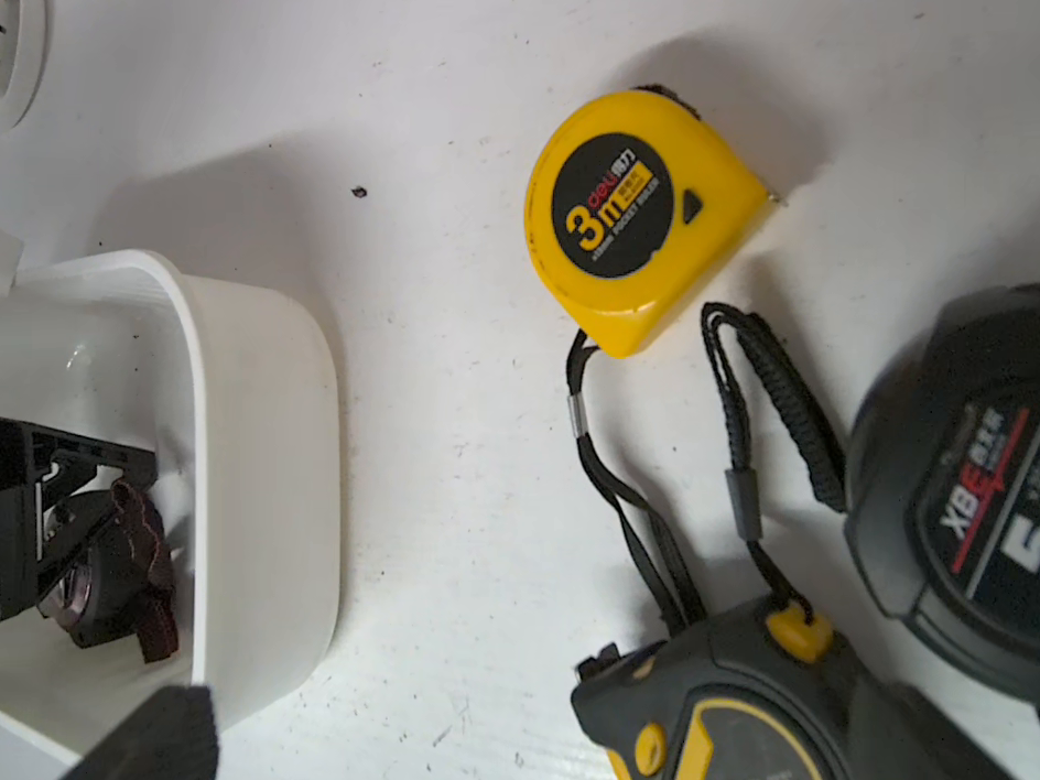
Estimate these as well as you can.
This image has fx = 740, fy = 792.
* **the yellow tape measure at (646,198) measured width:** 5.7 centimetres
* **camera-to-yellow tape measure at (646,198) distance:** 18.7 centimetres
